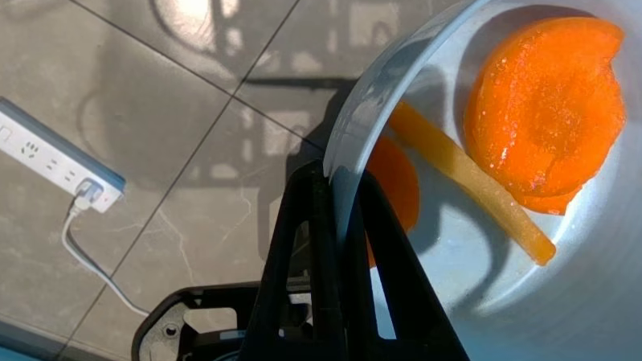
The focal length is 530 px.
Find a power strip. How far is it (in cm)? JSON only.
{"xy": [13, 131], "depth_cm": 73.3}
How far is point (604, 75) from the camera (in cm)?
12.7
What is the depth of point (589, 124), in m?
0.132
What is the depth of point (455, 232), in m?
0.158
